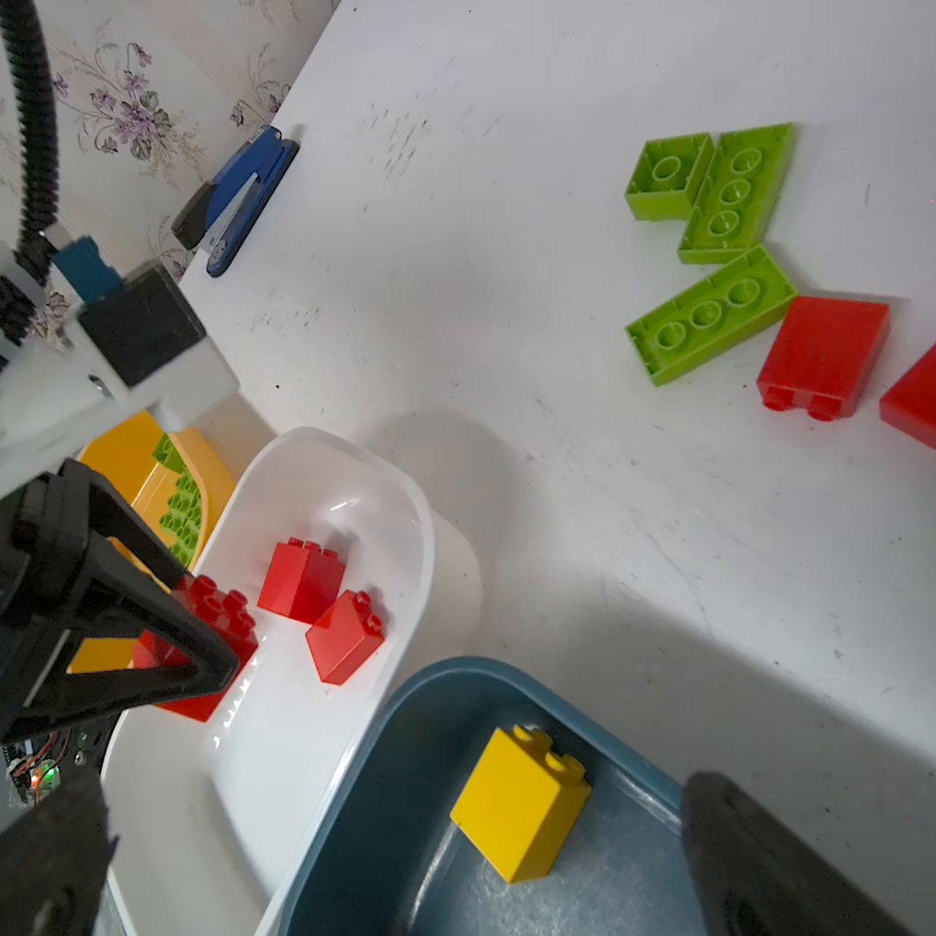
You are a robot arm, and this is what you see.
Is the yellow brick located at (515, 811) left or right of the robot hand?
Going by the photo, right.
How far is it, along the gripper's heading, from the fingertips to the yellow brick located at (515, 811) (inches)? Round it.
Approximately 3 inches.
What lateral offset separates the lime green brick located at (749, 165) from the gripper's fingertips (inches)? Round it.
Approximately 7 inches to the right.
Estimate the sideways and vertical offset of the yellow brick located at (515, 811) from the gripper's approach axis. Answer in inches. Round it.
Go 2 inches to the right and 5 inches down.
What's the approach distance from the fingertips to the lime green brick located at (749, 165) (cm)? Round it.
25 centimetres along the approach axis.
